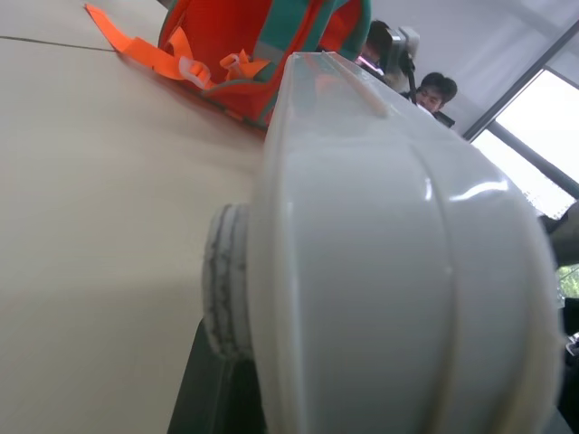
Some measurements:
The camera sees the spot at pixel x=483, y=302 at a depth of 0.053 m.
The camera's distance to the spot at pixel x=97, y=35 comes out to 0.354 m.
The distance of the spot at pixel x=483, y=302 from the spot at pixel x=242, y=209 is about 0.040 m.
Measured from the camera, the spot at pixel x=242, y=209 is 0.061 m away.
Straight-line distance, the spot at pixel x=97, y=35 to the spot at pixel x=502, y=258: 0.420 m.
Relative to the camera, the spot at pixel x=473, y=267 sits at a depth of 0.054 m.
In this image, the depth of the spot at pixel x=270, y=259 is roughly 0.052 m.
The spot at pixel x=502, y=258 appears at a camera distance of 0.055 m.
